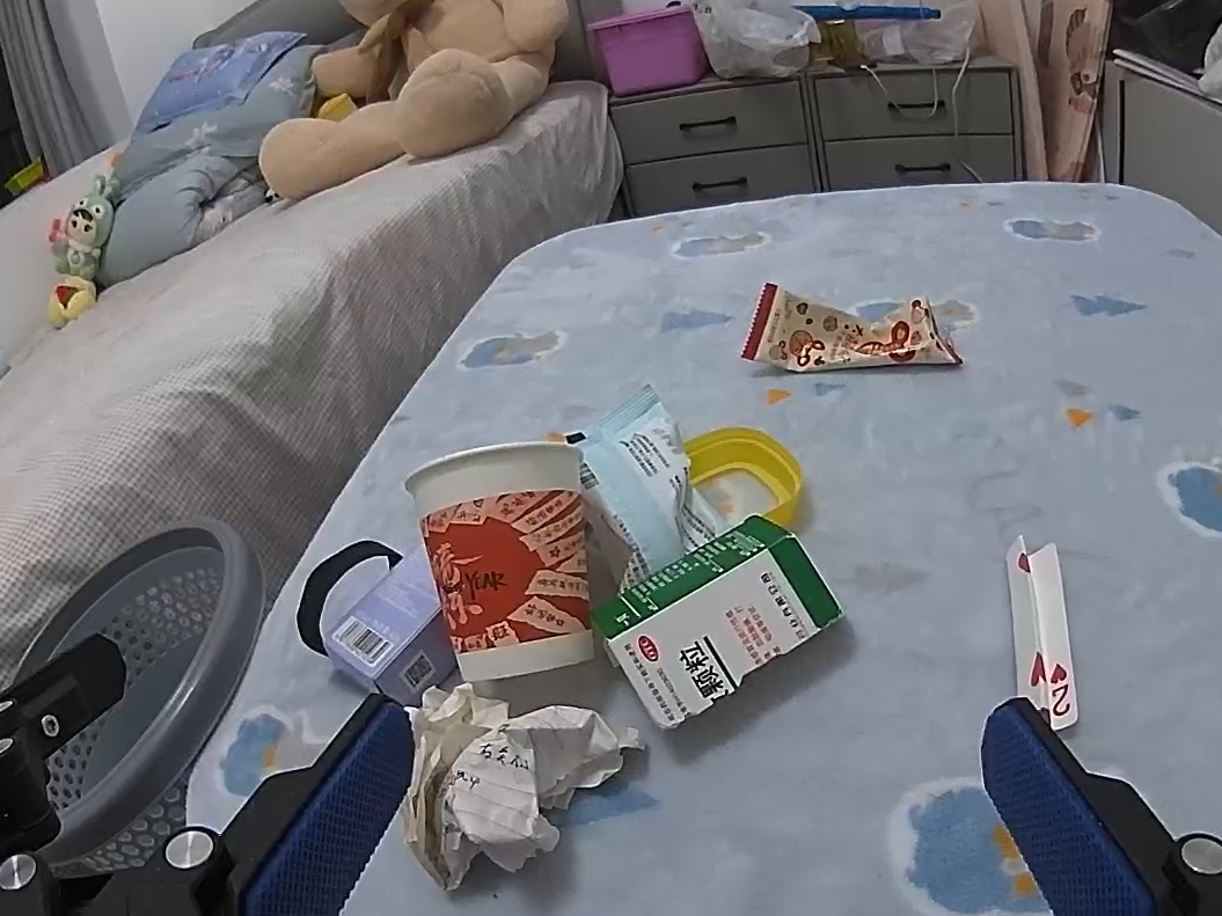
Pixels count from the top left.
[request] Can you tell me if the red paper cup is narrow enough for a gripper that opens to 100 mm?
[reply] yes
[request] is the folded card farther from the camera than the yellow lid or closer? one word please
[reply] closer
[request] Please say whether the yellow lid appears left or right of the folded card in the photo.
[reply] left
[request] Which way must the snack wrapper @ (849, 330) move to reach the red paper cup, left or right?
[reply] left
